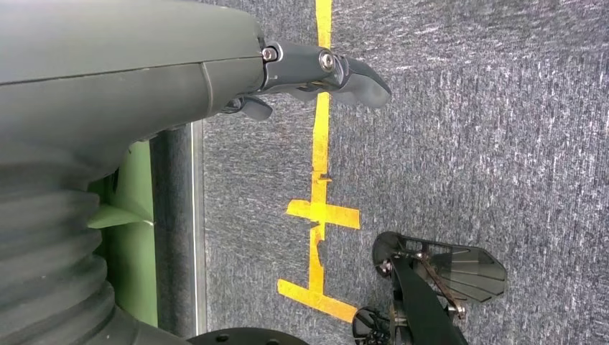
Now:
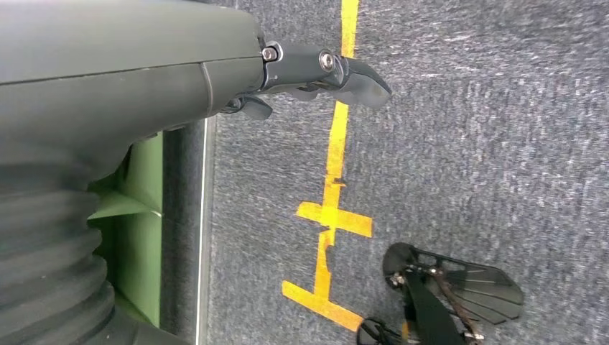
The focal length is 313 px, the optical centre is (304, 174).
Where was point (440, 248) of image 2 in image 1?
[425, 233]
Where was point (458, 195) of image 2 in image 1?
[439, 180]
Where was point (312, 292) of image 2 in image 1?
[307, 287]
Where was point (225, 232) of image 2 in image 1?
[218, 236]
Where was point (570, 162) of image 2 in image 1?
[539, 140]
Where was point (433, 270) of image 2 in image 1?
[420, 255]
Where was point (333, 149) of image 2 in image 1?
[317, 146]
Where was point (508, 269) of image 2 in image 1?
[490, 248]
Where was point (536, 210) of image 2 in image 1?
[511, 189]
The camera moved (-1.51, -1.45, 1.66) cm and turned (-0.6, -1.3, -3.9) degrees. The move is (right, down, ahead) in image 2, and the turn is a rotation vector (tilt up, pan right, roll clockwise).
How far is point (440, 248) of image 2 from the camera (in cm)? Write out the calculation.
Same point in image 1: (425, 233)
Lens distortion: small
With the camera's turn undone = (425, 233) rotated by (0.6, 1.3, 3.9) degrees = (429, 239)
Parallax in x = 429 - 440 = -11 px
Pixels from centre = 429 - 304 = 125 px
Depth = (focal length × move right - pixels from centre × move ahead) / parallax = (313 × (-1.51) - 125 × 1.66) / (-11) = (-472.63 - 207.5) / (-11) = -680.13 / (-11) = 61.8 cm
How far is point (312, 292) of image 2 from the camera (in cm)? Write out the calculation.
Same point in image 1: (307, 287)
Lens distortion: small
With the camera's turn undone = (307, 287) rotated by (0.6, 1.3, 3.9) degrees = (307, 284)
Parallax in y = 284 - 292 = -8 px, too small to triangulate
Depth ≈ 83.8 cm
